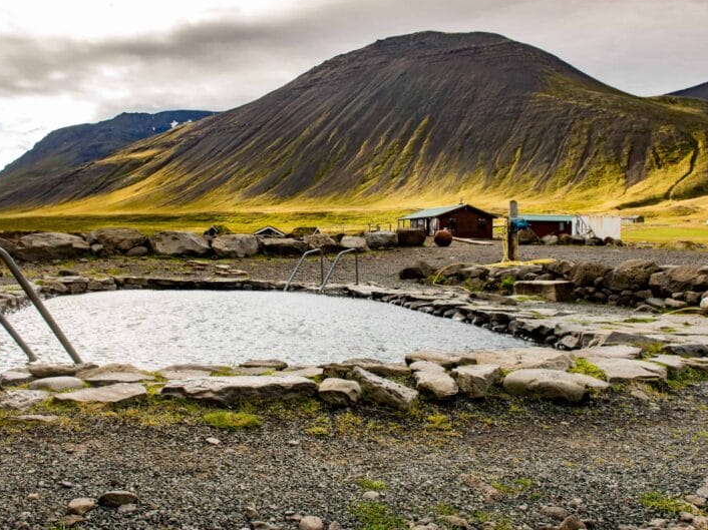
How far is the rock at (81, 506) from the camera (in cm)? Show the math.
Edges: (66, 506), (95, 506)
Physical size ~ 17.8 cm
Apparent size = 95 - 66 = 29 px
Focal length ~ 610 px
Distance = focal length * physical size / apparent size = 610 * 17.8 / 29 = 374.4 cm
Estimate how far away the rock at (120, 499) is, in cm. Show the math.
Edges: (97, 499), (138, 499)
Physical size ~ 25.5 cm
Apparent size = 138 - 97 = 41 px
Distance = focal length * physical size / apparent size = 610 * 25.5 / 41 = 379.4 cm
